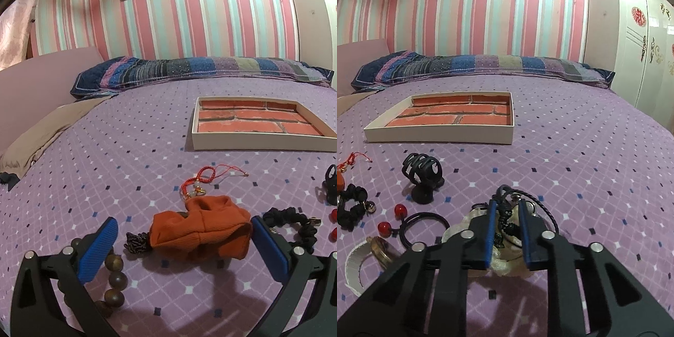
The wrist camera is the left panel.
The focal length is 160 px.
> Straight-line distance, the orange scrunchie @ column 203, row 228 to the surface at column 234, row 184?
12.9 centimeters
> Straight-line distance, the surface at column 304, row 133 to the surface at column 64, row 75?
151.4 centimeters
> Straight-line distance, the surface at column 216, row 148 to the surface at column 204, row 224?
20.1 centimeters
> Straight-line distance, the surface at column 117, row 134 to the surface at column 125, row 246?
32.5 centimeters
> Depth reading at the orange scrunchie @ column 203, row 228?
9.5 centimeters
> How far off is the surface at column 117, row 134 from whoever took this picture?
40.7 centimeters
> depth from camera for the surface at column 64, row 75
93.2 centimeters
